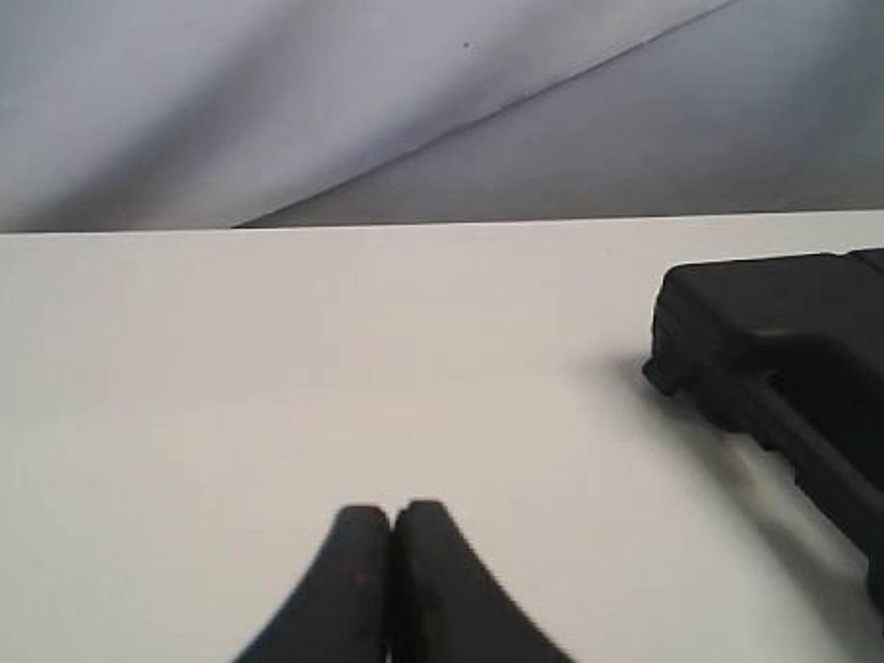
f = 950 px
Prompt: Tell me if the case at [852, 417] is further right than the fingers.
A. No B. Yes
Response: B

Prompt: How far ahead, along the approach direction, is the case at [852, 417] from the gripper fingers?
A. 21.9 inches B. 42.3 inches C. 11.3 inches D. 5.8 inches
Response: C

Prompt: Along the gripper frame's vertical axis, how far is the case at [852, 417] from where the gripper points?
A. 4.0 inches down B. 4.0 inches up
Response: A

